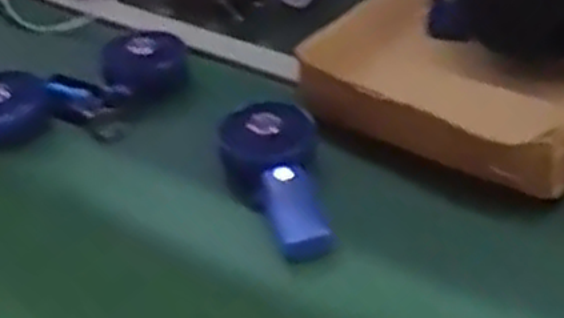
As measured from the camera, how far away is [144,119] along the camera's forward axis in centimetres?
90.3

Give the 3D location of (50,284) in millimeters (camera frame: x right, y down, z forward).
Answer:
(-196, 107, 814)

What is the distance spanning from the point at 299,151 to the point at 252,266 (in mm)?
110

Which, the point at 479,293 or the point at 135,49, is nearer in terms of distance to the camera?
the point at 479,293

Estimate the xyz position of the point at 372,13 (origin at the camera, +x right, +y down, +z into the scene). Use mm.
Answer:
(99, -158, 994)

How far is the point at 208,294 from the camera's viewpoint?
2.546 feet

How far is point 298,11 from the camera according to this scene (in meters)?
1.08

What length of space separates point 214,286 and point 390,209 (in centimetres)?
16.2

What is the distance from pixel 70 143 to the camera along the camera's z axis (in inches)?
34.81

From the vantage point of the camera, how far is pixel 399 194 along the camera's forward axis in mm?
804

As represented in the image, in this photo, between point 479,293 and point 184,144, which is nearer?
point 479,293

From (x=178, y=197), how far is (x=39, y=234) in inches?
4.96

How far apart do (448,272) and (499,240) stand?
5.8cm

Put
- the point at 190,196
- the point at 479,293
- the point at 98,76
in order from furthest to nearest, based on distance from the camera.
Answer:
the point at 98,76
the point at 190,196
the point at 479,293

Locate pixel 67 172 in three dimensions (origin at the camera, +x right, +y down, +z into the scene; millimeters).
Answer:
(-193, 12, 866)

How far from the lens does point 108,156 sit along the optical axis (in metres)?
0.87

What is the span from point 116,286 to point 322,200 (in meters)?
0.19

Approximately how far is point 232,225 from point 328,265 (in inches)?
3.66

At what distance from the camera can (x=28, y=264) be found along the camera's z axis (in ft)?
2.73

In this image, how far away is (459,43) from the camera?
99.6 cm

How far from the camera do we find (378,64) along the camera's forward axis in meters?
0.94

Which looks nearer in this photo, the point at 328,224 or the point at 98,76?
the point at 328,224

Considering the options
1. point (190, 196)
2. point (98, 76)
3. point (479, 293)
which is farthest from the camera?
point (98, 76)
